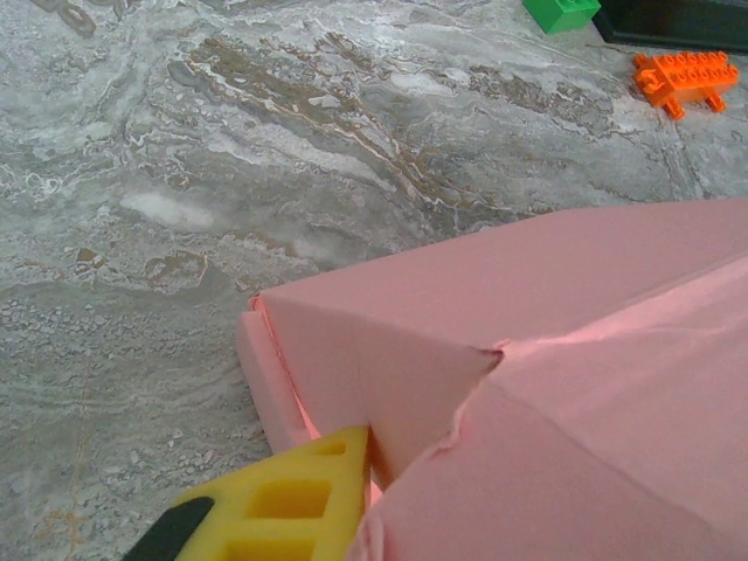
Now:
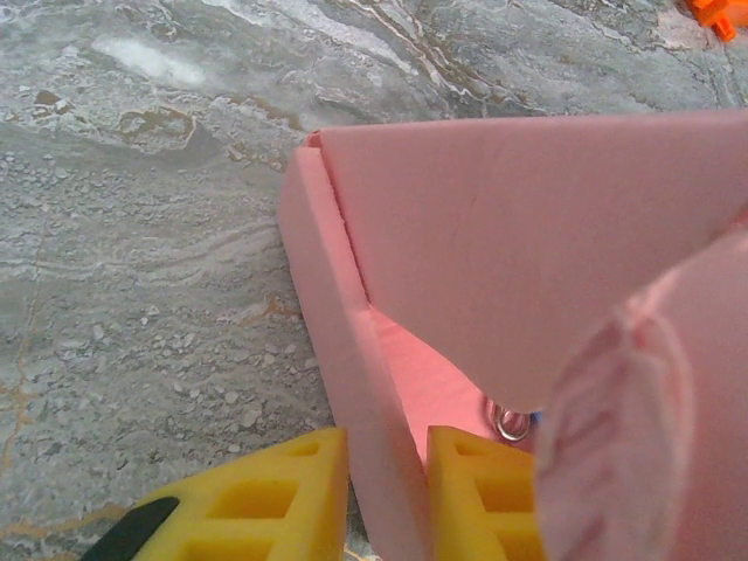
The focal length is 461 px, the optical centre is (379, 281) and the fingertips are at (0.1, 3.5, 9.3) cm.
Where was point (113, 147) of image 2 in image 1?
[141, 292]
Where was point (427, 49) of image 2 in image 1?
[403, 166]
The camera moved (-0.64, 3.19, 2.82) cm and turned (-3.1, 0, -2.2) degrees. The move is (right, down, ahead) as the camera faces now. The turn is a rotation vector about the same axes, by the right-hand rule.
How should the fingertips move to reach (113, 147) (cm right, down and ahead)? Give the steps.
Same point in image 1: (141, 292)
Lens distortion: small
With the camera's turn undone = (141, 292) rotated by (3.1, 0, 2.2) degrees = (141, 258)
Disparity in y = 258 − 147 = 111 px
Pixels from centre = 258 − 281 = -23 px
Depth = (focal length × move down − pixels from centre × move ahead) / disparity = (461 × 3.19 − (-23) × 2.82) / 111 = (1470.59 − (-64.86)) / 111 = 1535.45 / 111 = 13.8 cm
Right of the camera = (x − centre x) × depth / focal length = (113 − 379) × 13.8 / 461 = -8.0 cm
Down from the camera = (y − centre y) × depth / focal length = (147 − 281) × 13.8 / 461 = -4.0 cm
Offset = (right, down, depth) − fingertips = (-8.0, -4.0, 13.8) − (0.1, 3.5, 9.3) = (-8.1, -7.5, 4.5) cm
Between the fingers? no
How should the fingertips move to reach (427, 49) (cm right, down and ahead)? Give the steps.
Same point in image 1: (403, 166)
Lens distortion: small
With the camera's turn undone = (403, 166) rotated by (3.1, 0, 2.2) degrees = (408, 140)
Disparity in y = 140 − 49 = 91 px
Pixels from centre = 140 − 281 = -141 px
Depth = (focal length × move down − pixels from centre × move ahead) / disparity = (461 × 3.19 − (-141) × 2.82) / 91 = (1470.59 − (-397.62)) / 91 = 1868.21 / 91 = 20.5 cm
Right of the camera = (x − centre x) × depth / focal length = (427 − 379) × 20.5 / 461 = 2.1 cm
Down from the camera = (y − centre y) × depth / focal length = (49 − 281) × 20.5 / 461 = -10.3 cm
Offset = (right, down, depth) − fingertips = (2.1, -10.3, 20.5) − (0.1, 3.5, 9.3) = (2.0, -13.8, 11.2) cm
Between the fingers? no
